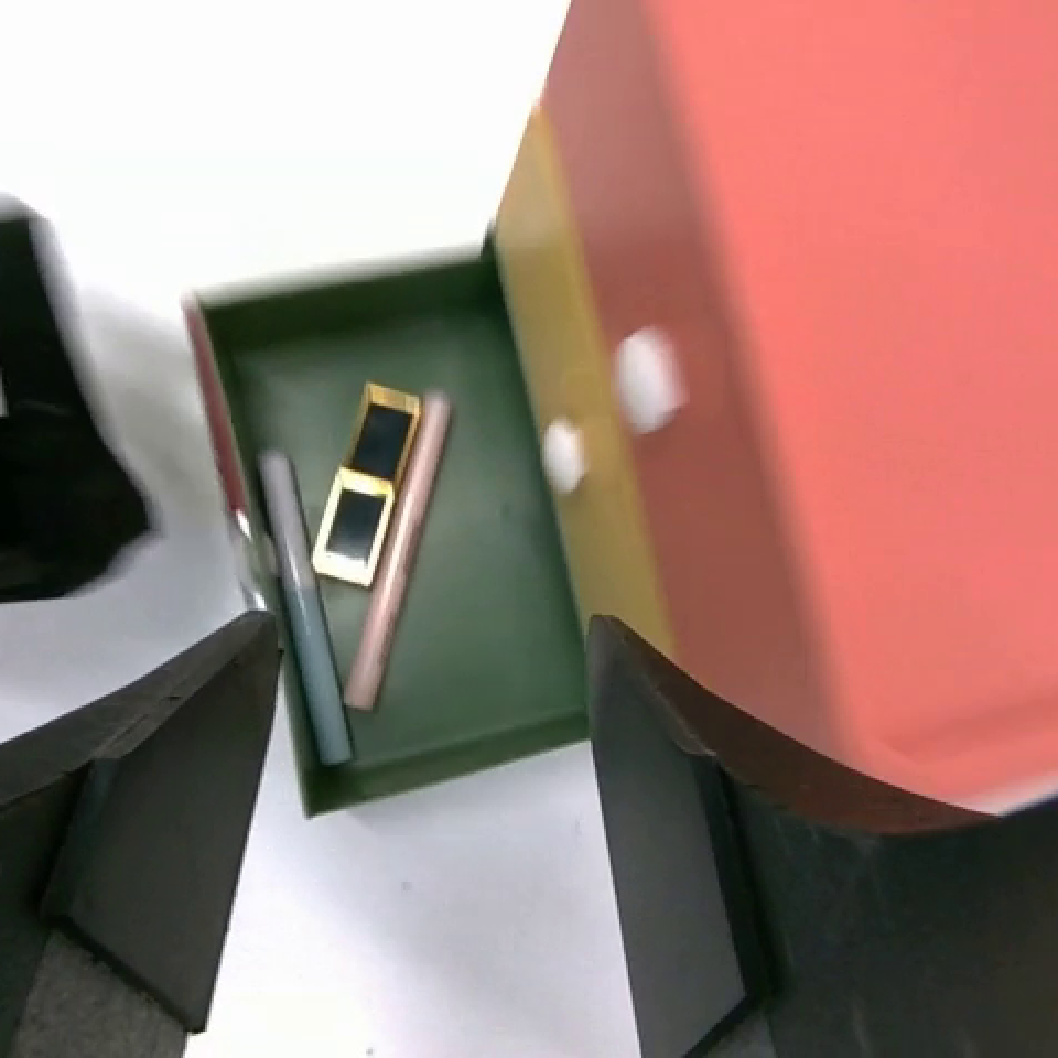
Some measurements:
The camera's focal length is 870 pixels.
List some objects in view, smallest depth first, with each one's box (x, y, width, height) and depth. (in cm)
1. pink stick: [344, 392, 108, 318], 34.4 cm
2. gold rectangular case: [313, 384, 108, 202], 34.8 cm
3. green tray: [198, 251, 388, 565], 35.6 cm

